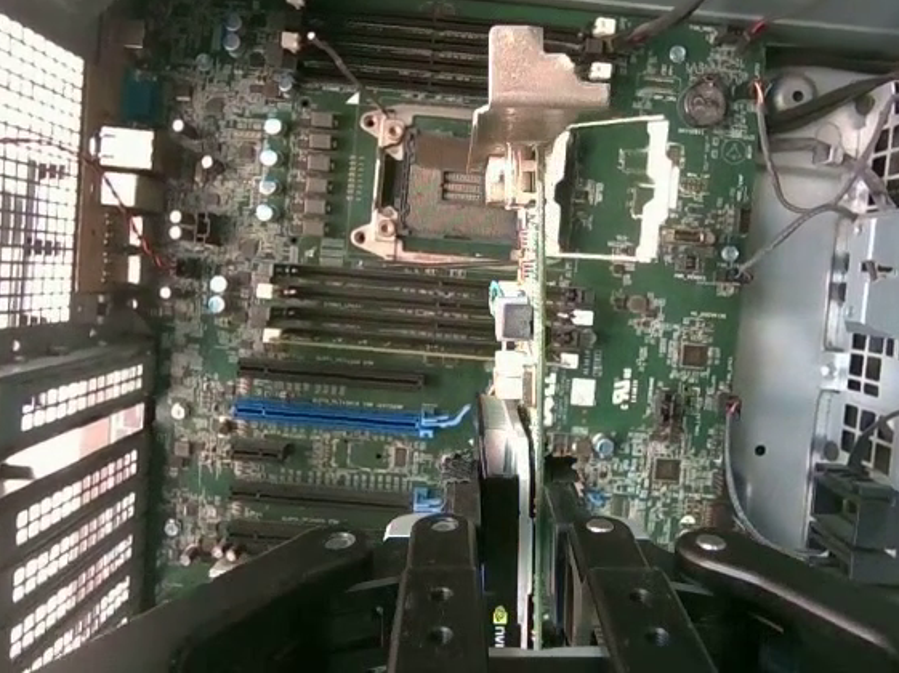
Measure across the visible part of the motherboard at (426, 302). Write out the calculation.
True size ≈ 28.3 cm
Endpoints: (160, 286), (735, 321)
Size in pixels = sqrt((735 - 160)^2 + (321 - 286)^2) = 576 px
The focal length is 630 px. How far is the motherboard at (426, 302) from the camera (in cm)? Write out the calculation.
Depth = focal length * true size / size in pixels = 630 * 28.3 / 576 = 31.0 cm
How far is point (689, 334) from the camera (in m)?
0.313
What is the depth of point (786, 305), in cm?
33.3
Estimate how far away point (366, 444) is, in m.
0.311
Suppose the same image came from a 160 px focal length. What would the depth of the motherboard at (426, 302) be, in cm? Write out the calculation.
Depth = focal length * true size / size in pixels = 160 * 28.3 / 576 = 7.9 cm
